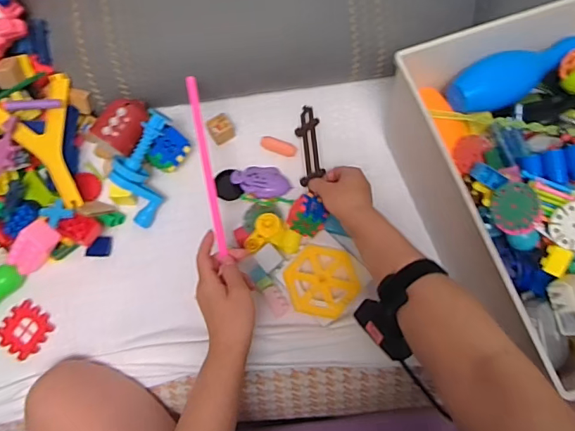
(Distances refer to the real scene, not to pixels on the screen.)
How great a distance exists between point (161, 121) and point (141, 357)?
12.01 inches

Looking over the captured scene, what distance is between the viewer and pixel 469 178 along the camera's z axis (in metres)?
0.55

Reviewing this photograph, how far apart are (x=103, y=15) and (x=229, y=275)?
0.38m

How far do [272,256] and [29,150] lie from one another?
0.34 m

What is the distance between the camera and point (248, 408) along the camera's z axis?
60.9cm

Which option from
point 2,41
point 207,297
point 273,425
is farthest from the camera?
point 273,425

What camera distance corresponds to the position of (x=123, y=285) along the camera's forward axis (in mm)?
636

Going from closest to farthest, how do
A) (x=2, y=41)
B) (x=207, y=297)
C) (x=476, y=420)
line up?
(x=476, y=420), (x=207, y=297), (x=2, y=41)

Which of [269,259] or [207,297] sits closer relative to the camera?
[207,297]

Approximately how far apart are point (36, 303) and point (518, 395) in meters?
0.58

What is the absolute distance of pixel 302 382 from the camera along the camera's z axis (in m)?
0.60

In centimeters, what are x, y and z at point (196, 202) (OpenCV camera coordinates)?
(-12.9, -1.9, 66.4)

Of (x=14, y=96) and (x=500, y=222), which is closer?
(x=500, y=222)

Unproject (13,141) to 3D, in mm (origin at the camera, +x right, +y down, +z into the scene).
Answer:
(-349, -94, 600)

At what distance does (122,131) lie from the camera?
63.0cm

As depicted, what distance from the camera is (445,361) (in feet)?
1.33

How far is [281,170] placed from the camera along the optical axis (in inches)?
26.56

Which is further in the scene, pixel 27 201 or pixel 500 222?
pixel 27 201

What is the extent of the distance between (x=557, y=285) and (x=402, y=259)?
0.17 m

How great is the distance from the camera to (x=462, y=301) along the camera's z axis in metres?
0.40

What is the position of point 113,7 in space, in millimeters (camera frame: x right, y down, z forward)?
(-225, -270, 607)

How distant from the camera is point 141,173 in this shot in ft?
2.07

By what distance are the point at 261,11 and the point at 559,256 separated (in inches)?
18.84
